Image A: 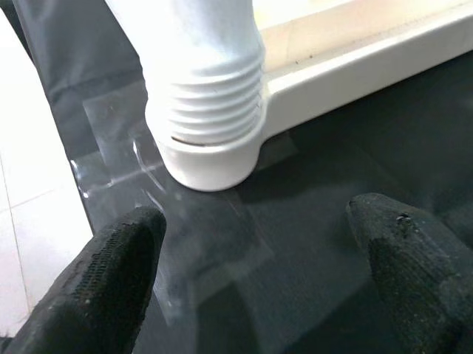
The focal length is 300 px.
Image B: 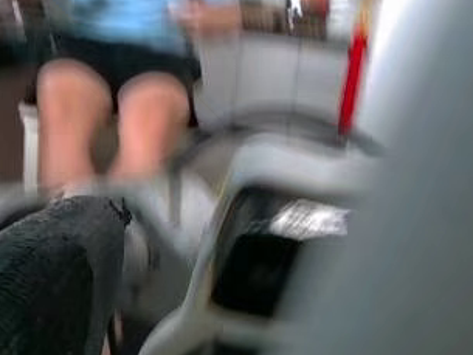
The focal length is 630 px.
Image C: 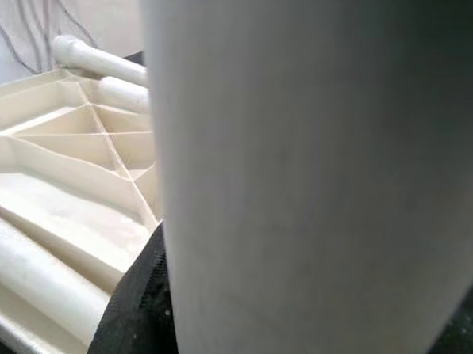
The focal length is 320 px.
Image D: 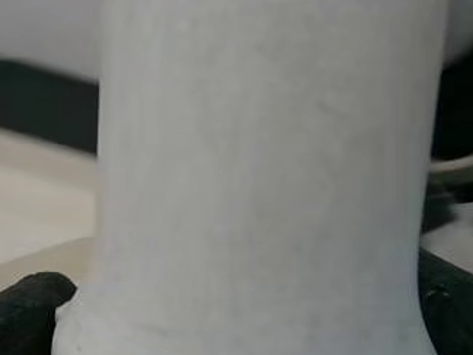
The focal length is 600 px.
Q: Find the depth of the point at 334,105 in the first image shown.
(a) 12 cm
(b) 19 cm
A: (b) 19 cm
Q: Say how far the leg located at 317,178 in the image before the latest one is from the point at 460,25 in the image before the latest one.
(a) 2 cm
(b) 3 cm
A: (b) 3 cm
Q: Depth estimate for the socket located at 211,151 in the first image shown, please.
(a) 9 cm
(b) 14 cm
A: (b) 14 cm
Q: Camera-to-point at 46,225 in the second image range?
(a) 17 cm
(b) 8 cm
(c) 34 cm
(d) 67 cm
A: (b) 8 cm
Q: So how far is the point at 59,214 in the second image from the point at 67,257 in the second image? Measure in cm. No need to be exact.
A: 1 cm
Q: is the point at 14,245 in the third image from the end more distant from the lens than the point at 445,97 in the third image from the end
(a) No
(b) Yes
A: (a) No
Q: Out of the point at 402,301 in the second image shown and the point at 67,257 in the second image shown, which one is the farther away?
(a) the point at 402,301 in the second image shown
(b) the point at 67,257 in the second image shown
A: (a) the point at 402,301 in the second image shown
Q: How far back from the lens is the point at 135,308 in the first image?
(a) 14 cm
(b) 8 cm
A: (b) 8 cm
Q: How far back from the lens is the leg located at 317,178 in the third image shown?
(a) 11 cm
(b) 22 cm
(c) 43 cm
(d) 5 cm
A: (d) 5 cm
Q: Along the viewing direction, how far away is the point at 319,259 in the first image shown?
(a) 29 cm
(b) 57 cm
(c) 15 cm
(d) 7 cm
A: (c) 15 cm
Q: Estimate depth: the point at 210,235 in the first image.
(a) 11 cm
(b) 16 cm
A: (b) 16 cm
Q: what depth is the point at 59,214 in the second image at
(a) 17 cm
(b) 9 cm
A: (b) 9 cm
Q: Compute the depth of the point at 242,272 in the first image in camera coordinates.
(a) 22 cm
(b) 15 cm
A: (b) 15 cm
